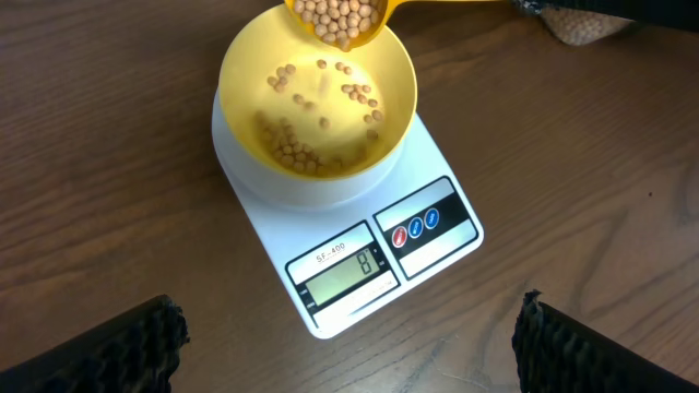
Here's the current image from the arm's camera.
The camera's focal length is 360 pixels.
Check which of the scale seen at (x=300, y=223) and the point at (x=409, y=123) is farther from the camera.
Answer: The scale seen at (x=300, y=223)
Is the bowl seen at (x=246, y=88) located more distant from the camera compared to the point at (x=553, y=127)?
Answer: No
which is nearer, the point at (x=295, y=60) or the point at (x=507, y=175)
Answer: The point at (x=295, y=60)
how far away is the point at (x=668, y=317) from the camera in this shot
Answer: Approximately 29.1 centimetres
